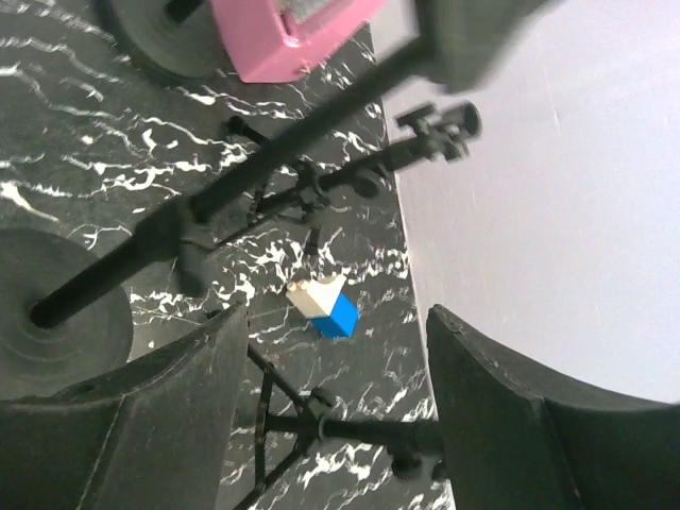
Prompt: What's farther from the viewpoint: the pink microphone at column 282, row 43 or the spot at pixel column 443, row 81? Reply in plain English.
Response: The more distant is the pink microphone at column 282, row 43.

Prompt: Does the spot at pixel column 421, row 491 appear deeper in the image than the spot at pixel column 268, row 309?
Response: yep

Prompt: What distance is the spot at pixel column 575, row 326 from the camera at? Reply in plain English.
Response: Estimated at 51.4 centimetres.

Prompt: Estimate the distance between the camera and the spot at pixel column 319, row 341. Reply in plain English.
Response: Depth: 45.1 centimetres.

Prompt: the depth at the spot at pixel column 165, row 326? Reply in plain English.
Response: That's 31.9 centimetres.

